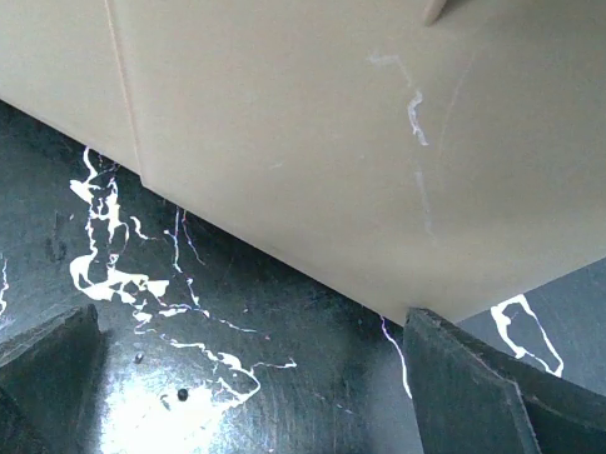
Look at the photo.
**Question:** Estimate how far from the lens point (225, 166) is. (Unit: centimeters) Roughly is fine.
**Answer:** 13 centimeters

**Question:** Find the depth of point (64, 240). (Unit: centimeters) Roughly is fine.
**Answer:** 17 centimeters

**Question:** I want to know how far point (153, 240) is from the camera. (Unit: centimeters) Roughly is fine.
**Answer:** 18 centimeters

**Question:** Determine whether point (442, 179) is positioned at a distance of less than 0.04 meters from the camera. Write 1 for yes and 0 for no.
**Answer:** 0

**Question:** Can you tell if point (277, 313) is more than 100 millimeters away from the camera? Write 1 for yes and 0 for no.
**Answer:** 1

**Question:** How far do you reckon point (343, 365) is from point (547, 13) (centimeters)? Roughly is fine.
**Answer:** 13 centimeters

